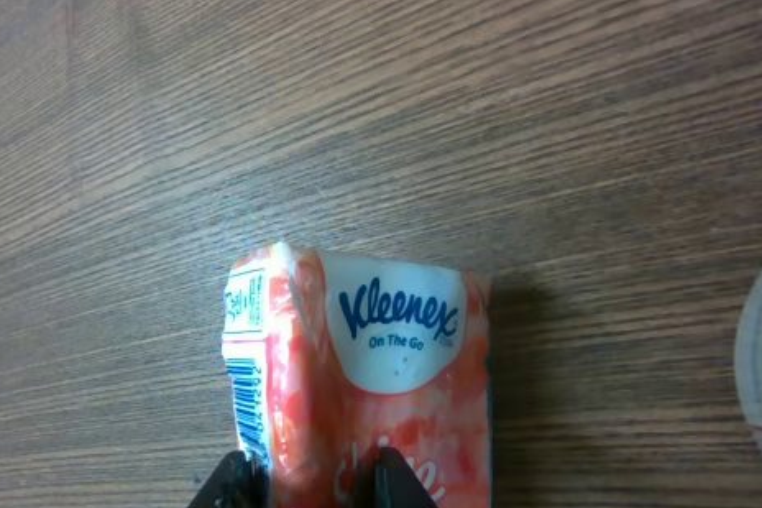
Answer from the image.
### I want to know the distance between the gripper fingertips and the packet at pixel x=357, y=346. Measure in inches. Just the number.
1.0

